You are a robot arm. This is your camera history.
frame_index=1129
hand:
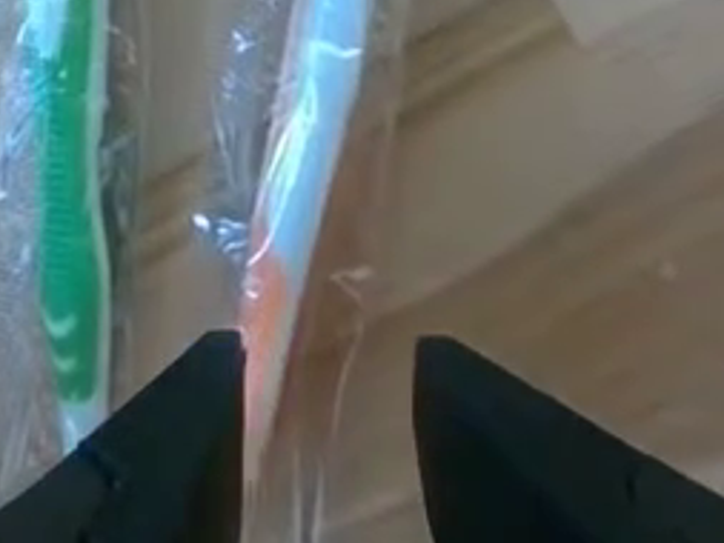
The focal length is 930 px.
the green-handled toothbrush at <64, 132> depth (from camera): 0.12 m.
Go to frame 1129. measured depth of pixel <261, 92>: 0.13 m.
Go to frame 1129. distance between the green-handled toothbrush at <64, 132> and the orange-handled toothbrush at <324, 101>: 0.04 m.
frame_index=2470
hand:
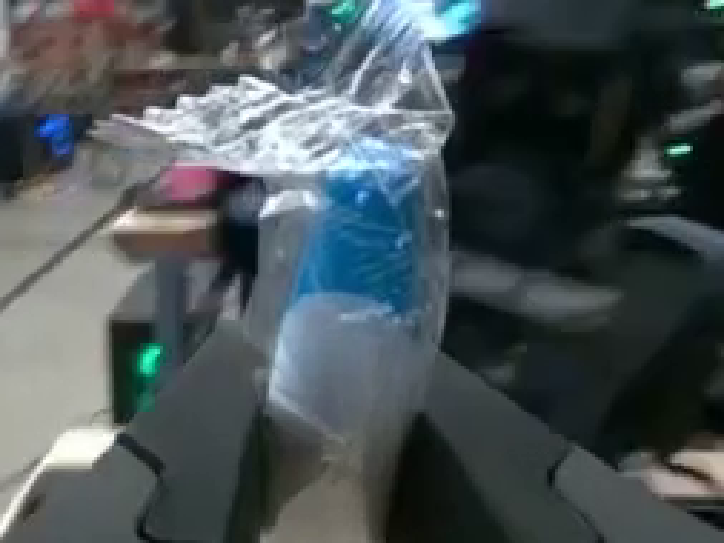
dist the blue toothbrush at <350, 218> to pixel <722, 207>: 1.89 m.
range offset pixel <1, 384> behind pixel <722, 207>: 1.28 m.
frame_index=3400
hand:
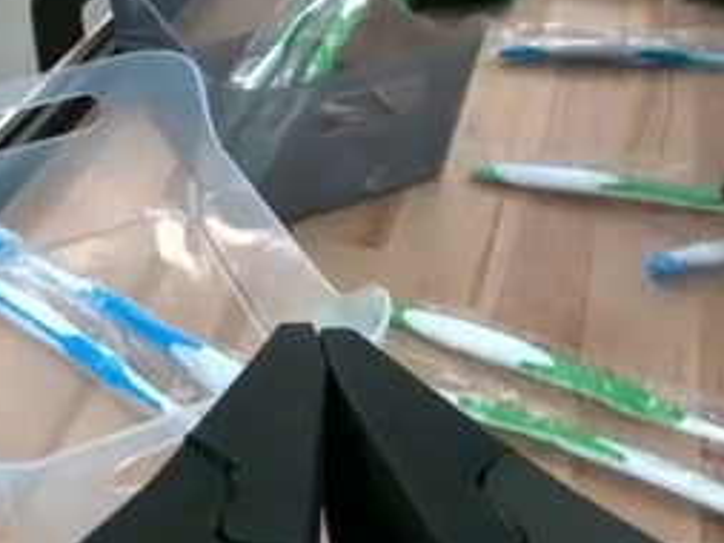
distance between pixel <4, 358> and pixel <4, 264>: 0.04 m.
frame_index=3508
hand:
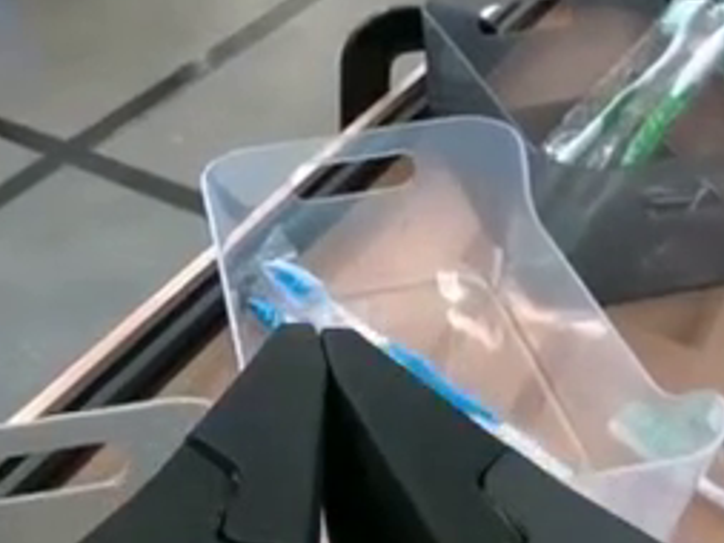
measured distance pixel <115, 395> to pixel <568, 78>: 0.34 m.
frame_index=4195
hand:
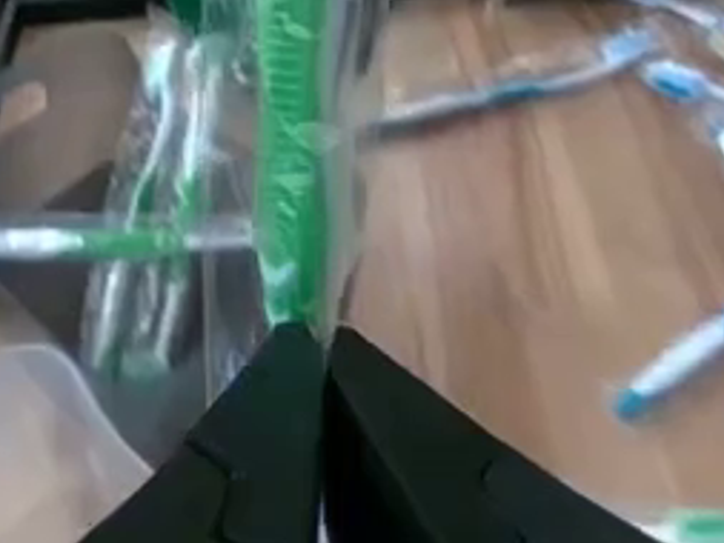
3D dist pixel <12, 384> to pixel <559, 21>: 0.39 m.
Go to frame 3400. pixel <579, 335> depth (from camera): 0.40 m.
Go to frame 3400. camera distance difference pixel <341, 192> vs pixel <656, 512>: 0.11 m.
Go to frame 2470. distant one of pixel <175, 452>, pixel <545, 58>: Pixel <545, 58>.
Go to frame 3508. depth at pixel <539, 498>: 0.07 m.
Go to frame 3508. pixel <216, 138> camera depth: 2.19 m.
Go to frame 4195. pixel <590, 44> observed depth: 0.56 m.
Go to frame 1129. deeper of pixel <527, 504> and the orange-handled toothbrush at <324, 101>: The orange-handled toothbrush at <324, 101>.
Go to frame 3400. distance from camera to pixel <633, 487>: 0.35 m.
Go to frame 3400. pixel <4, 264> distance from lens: 0.38 m.
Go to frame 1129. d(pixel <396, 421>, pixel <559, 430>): 0.06 m.
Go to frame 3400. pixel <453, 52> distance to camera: 0.44 m.
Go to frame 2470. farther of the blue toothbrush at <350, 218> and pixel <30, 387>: Pixel <30, 387>.
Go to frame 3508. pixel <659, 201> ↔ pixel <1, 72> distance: 2.43 m.
